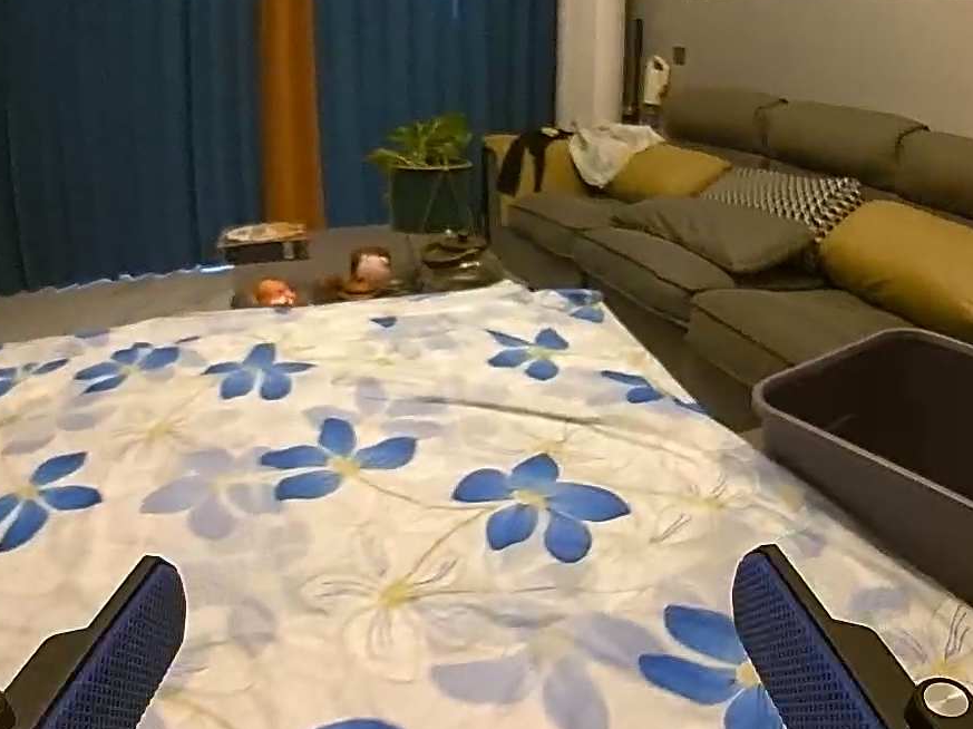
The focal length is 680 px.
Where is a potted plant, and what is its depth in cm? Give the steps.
Pixel: (426, 159)
Edge pixels: (388, 176), (473, 171)
Apparent span = √((473 - 388)² + (176 - 171)²) = 85 px
Physical span ≈ 18.8 cm
Distance from the camera = focal length · physical span / apparent span = 680 · 18.8 / 85 = 150.4 cm
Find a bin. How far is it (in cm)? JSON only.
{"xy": [941, 441], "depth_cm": 47.7}
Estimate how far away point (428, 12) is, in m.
3.032
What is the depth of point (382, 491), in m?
0.402
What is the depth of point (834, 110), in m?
1.998
